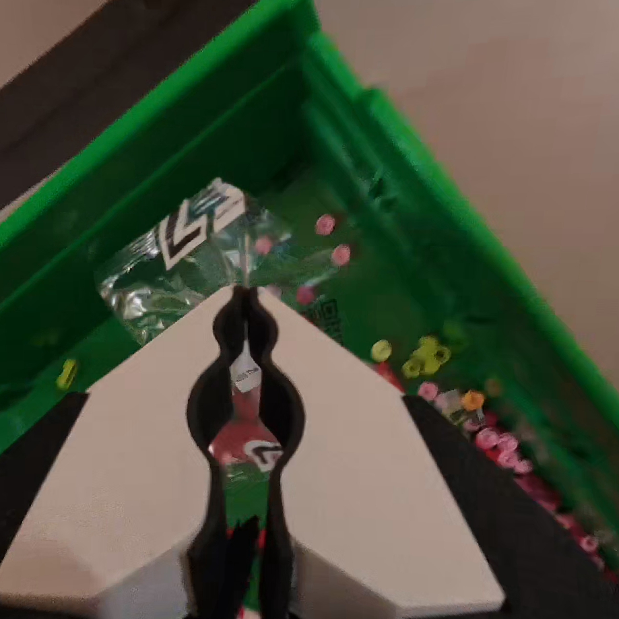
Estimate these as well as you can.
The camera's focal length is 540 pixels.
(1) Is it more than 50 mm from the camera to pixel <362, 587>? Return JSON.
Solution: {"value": true}
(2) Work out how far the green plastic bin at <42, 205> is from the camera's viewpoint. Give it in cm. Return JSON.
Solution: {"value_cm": 14.1}
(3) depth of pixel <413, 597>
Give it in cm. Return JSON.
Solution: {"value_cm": 6.4}
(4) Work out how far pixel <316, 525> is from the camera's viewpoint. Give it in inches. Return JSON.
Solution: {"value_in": 2.8}
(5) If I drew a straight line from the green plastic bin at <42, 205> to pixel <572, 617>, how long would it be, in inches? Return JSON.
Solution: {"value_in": 5.6}
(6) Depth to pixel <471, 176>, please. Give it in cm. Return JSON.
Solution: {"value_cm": 23.6}
